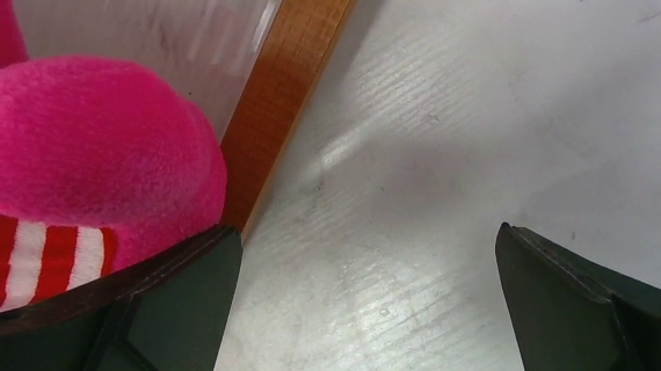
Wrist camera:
Q: If I wanted my jaws lined up with the white-faced red-striped plush doll at (114, 174), how far would I slide sideways (m)?
A: 0.049m to the left.
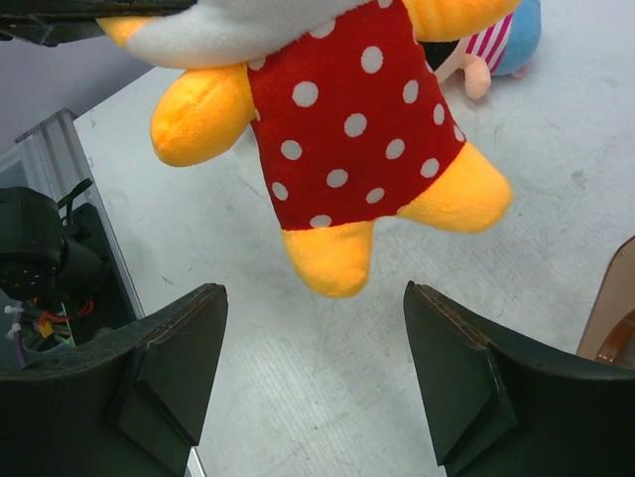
Q: If I wanted my jaws lined up with the striped shirt at (488, 45), how far would I slide sideways (m)?
A: 0.173m to the right.
